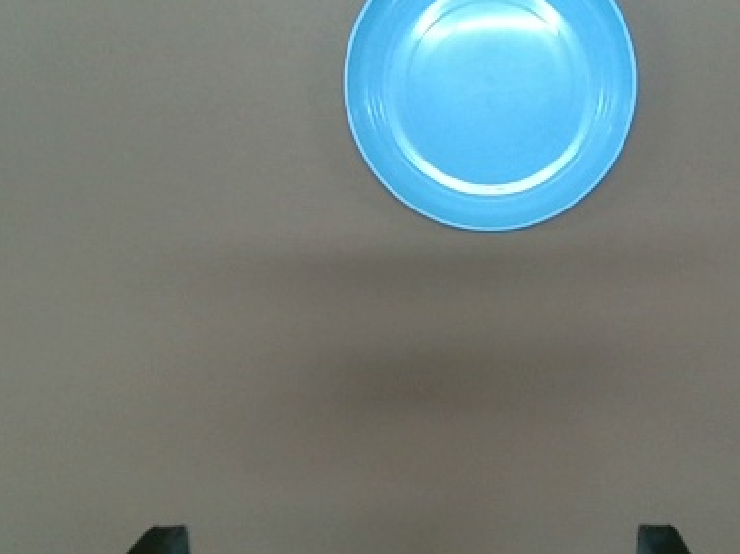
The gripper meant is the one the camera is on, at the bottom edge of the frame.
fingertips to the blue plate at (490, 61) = right by 1.1 inches / up by 6.5 inches / forward by 14.9 inches
